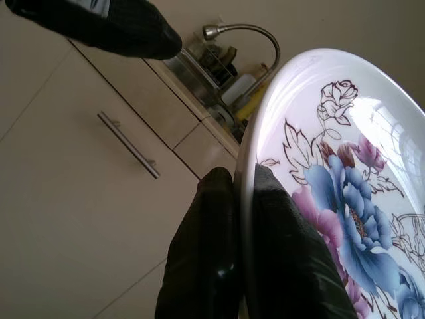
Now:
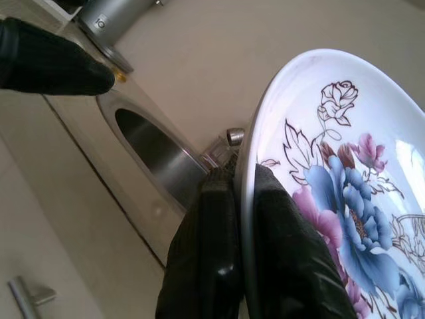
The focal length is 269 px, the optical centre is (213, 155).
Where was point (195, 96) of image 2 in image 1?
out of view
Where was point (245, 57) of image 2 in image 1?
out of view
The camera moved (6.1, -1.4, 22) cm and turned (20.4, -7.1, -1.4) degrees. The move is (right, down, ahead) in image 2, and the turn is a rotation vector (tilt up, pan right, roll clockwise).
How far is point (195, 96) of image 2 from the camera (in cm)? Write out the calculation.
Same point in image 1: out of view, so can't triangulate
Estimated depth: about 89.8 cm
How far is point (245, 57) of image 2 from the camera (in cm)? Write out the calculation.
Same point in image 1: out of view, so can't triangulate
Estimated depth: about 87.5 cm
